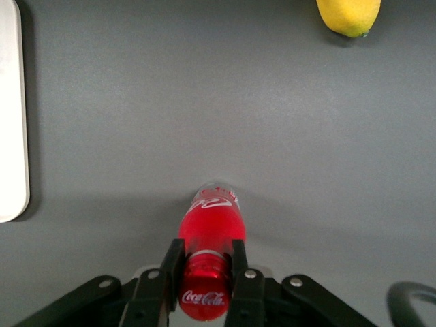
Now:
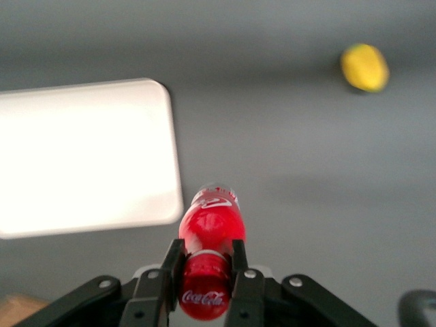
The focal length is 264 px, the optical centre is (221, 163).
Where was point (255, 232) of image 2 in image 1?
[139, 250]
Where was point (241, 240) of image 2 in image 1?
on the gripper
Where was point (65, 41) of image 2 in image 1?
out of view
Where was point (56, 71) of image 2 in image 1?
out of view
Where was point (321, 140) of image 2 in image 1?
[260, 107]
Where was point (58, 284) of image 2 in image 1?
out of view
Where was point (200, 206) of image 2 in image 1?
moved
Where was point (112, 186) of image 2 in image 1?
out of view
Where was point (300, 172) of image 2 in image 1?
[220, 156]
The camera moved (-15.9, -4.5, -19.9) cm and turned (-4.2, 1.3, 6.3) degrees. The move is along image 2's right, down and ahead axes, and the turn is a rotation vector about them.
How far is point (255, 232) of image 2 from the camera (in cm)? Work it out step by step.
Match in image 1: (139, 250)
Lens distortion: small
Without the rotation = (139, 250) rotated by (4.2, -1.3, -6.3) degrees = (143, 238)
Disparity in x = 143 - 255 = -112 px
Pixels from centre = 143 - 221 = -78 px
Depth = (focal length * move right - pixels from centre * move ahead) / disparity = (264 * (-15.9) - (-78) * (-19.9)) / (-112) = (-4197.6 - 1552.2) / (-112) = -5749.8 / (-112) = 51.3 cm
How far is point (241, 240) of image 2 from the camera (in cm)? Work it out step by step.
Match in image 1: it moves with the camera, so can't triangulate
Depth: about 14.6 cm
